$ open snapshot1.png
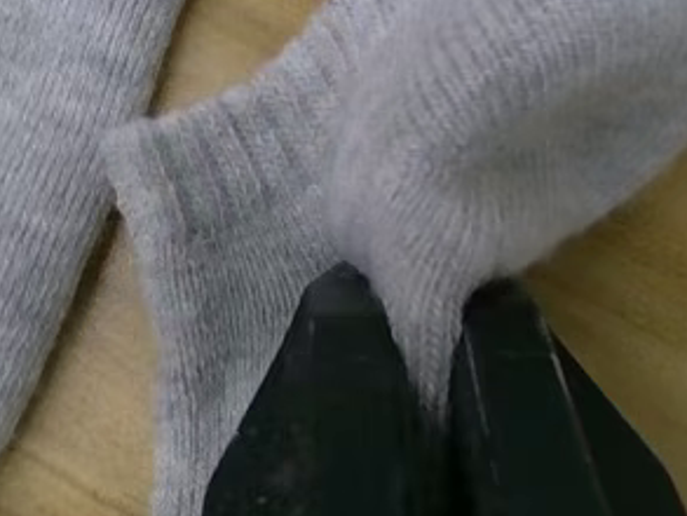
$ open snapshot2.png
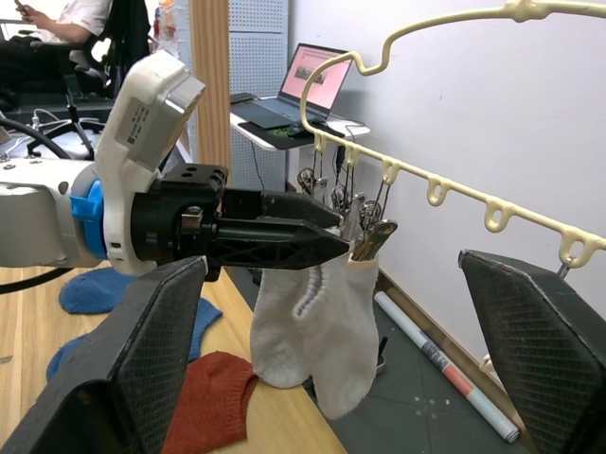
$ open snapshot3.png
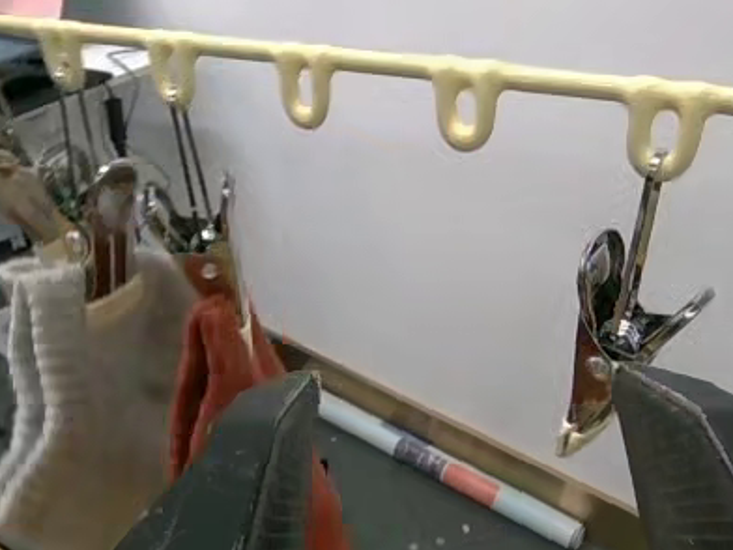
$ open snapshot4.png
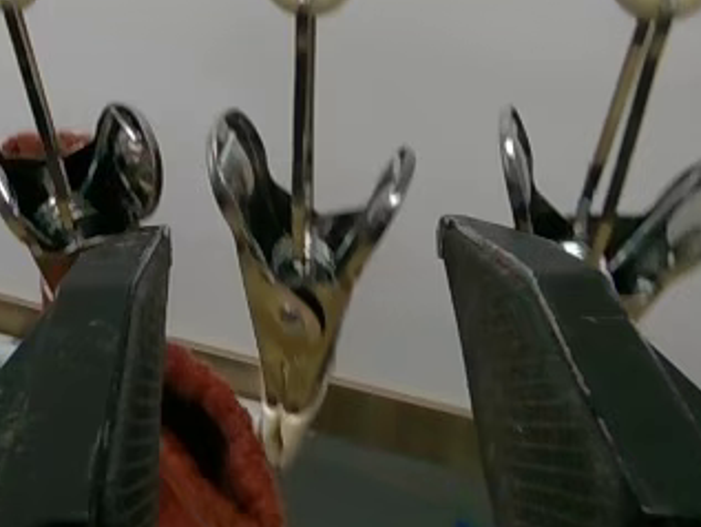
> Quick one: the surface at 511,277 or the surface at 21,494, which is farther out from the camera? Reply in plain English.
The surface at 511,277 is the farther one.
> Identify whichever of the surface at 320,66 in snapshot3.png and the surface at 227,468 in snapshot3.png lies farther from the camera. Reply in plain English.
The surface at 320,66 in snapshot3.png sits farther back.
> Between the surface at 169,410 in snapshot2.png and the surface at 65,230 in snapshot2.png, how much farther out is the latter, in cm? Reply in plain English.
11.7 cm more distance.
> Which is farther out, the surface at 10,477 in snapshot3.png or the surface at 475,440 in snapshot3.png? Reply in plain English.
I'd go with the surface at 475,440 in snapshot3.png.
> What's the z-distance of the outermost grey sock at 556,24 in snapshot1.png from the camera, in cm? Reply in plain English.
Depth: 7.3 cm.
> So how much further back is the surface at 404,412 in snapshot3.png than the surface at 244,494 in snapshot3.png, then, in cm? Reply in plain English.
Close to 125.6 cm.
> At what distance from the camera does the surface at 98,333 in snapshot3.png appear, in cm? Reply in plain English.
It's about 21.6 cm away.
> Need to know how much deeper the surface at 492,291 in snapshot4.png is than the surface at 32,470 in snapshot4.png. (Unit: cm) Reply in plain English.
The surface at 492,291 in snapshot4.png is 2.9 cm farther back.
